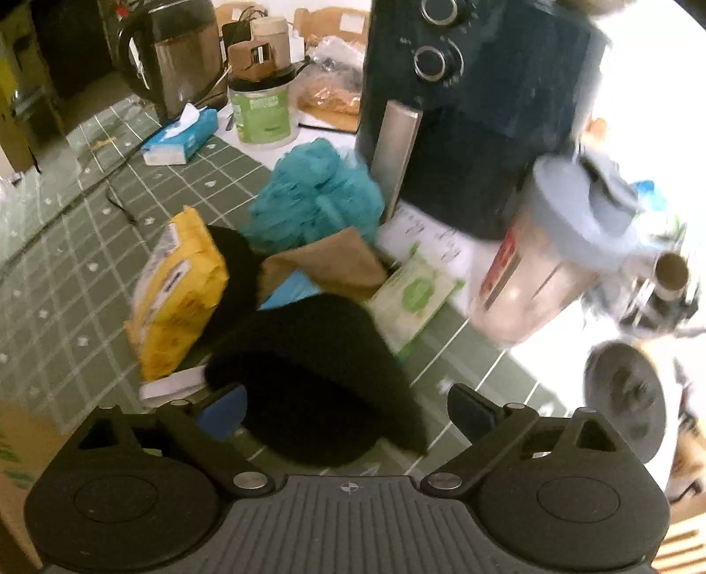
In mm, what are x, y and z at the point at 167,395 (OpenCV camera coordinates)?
(-154, 76, 244)

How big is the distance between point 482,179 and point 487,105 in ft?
0.248

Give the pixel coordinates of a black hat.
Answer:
(309, 375)

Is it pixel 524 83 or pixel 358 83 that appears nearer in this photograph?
pixel 524 83

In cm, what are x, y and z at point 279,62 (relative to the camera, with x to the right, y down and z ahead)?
(-8.9, -31.3, 33.6)

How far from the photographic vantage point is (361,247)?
0.860 feet

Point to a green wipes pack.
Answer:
(415,296)

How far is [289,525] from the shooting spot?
0.049 meters

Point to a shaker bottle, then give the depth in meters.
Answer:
(547, 265), 0.183 meters

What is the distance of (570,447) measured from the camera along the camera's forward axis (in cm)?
6.7

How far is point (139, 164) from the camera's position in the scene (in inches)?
16.42

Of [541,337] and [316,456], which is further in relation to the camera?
[541,337]

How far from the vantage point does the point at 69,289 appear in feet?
0.976

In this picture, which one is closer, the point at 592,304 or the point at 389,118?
the point at 389,118

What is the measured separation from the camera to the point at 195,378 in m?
0.248

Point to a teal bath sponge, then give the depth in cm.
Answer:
(317, 194), 25.7 cm

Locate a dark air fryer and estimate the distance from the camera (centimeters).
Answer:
[476, 111], 22.5 centimeters

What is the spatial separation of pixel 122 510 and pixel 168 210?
400mm

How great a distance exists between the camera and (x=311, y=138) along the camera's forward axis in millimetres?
442

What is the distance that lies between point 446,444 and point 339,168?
9.45 inches

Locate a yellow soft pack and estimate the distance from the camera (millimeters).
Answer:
(176, 291), 209 millimeters

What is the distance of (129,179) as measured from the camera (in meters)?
0.399

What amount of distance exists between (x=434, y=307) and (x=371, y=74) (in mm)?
239
